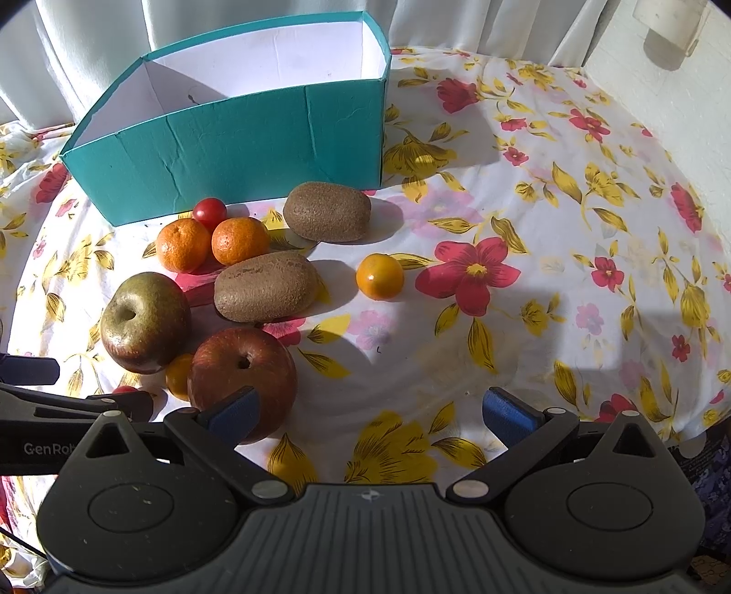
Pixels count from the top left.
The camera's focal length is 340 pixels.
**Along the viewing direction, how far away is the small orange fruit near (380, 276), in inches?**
It's roughly 9 in from the lens.

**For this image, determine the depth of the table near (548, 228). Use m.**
About 0.27 m from the camera.

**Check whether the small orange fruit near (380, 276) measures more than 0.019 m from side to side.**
Yes

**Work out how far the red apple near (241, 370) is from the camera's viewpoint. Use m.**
0.17 m or so.

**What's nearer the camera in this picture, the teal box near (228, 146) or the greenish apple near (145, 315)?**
That's the greenish apple.

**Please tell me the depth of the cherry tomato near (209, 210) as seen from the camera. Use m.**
Roughly 0.25 m.

